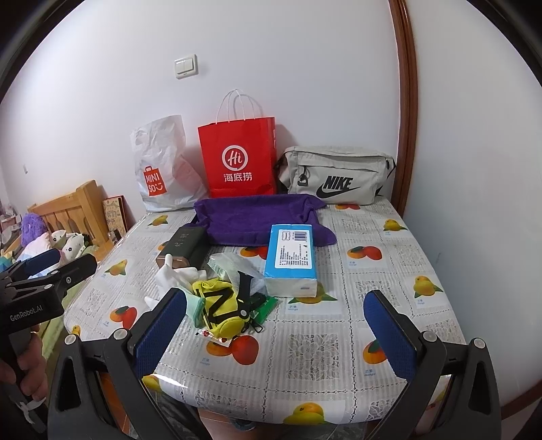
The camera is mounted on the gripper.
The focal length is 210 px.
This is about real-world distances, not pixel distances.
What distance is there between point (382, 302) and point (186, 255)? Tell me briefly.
381 millimeters
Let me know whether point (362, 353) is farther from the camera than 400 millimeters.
no
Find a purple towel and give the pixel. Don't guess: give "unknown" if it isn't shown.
(250, 216)
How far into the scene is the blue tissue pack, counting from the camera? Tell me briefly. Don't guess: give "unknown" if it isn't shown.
Roughly 377 millimeters.
